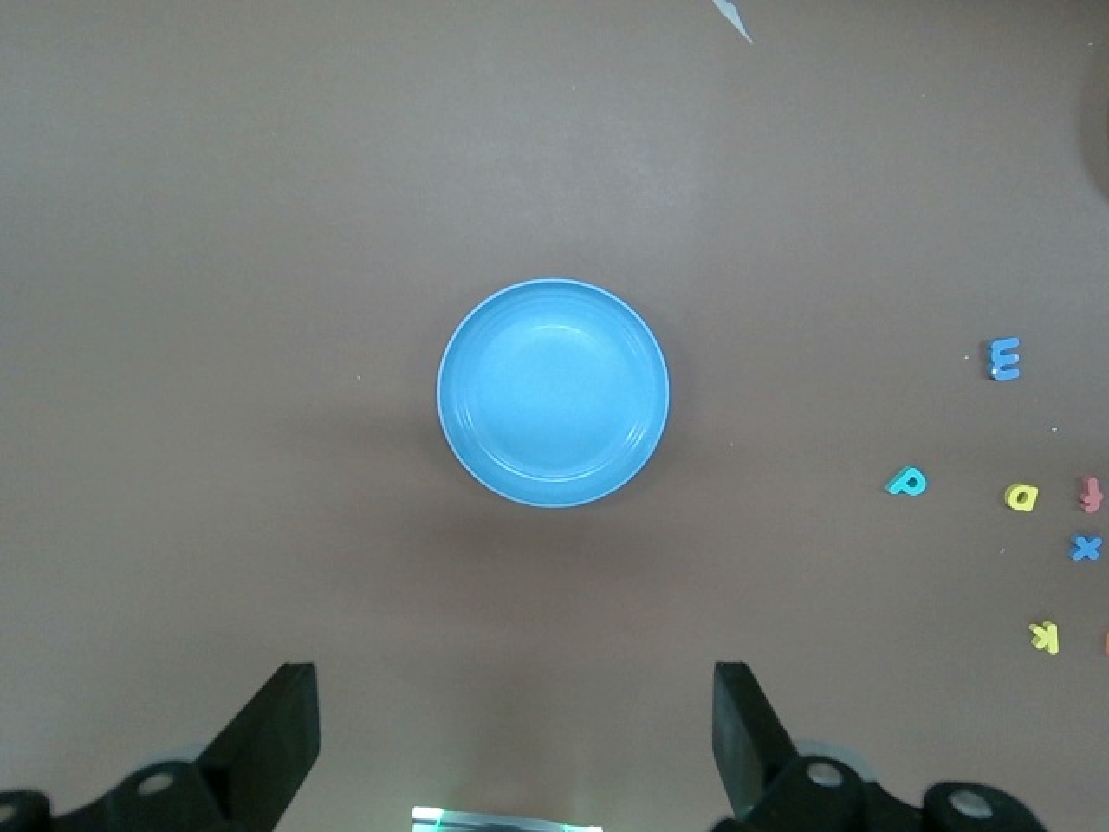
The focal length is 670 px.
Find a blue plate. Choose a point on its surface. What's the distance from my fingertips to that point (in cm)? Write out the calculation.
Where the fingertips would meet: at (517, 677), depth: about 16.4 cm
Blue plate: at (551, 371), depth: about 58.4 cm
Forward = object depth - fingertip depth = 58.4 - 16.4 = 42.0 cm
Right of the fingertips: about 0.3 cm
Down from the fingertips: about -10.7 cm
Straight-line distance = sqrt(forward^2 + right^2 + down^2) = sqrt(42.0^2 + 0.3^2 + (-10.7)^2) = 43.3 cm
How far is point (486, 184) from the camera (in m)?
0.558
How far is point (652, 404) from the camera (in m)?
0.580
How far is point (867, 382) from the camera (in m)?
0.595
